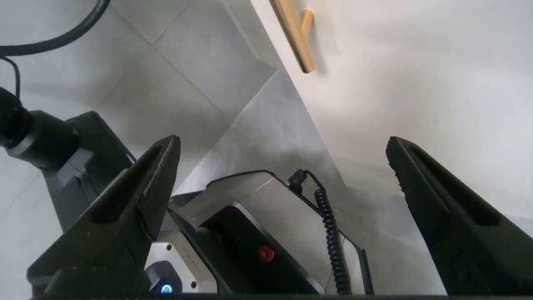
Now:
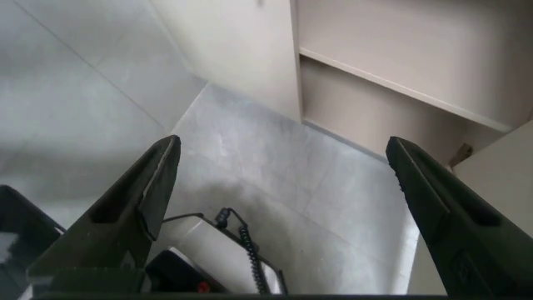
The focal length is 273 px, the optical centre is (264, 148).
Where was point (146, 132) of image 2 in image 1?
[227, 93]
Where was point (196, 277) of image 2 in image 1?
[260, 238]
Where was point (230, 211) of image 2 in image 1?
[306, 173]
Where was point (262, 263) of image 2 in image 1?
[341, 235]
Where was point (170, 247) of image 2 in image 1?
[235, 203]
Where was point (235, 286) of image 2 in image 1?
[303, 255]
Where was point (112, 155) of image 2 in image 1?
[193, 111]
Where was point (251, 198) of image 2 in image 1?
[333, 170]
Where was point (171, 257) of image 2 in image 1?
[235, 213]
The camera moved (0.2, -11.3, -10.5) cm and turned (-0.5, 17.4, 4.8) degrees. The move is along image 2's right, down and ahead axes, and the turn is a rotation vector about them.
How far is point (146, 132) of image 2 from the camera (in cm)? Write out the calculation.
In image 1: (227, 93)
Lens distortion: small
Corrected for the turn = (227, 93) rotated by (0.5, -17.4, -4.8) degrees = (131, 92)
Parallax in y = 92 - 132 = -40 px
Pixels from centre = 92 - 148 = -56 px
Depth = (focal length · move down - pixels from centre · move ahead) / parallax = (273 · (-11.3) - (-56) · (-10.5)) / (-40) = (-3084.9 - 588) / (-40) = -3672.9 / (-40) = 91.8 cm
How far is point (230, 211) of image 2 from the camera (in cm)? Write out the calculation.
In image 1: (306, 173)
Lens distortion: small
Corrected for the turn = (306, 173) rotated by (0.5, -17.4, -4.8) degrees = (224, 170)
Parallax in y = 170 - 211 = -41 px
Pixels from centre = 170 - 148 = 22 px
Depth = (focal length · move down - pixels from centre · move ahead) / parallax = (273 · (-11.3) - 22 · (-10.5)) / (-41) = (-3084.9 - (-231)) / (-41) = -2853.9 / (-41) = 69.6 cm
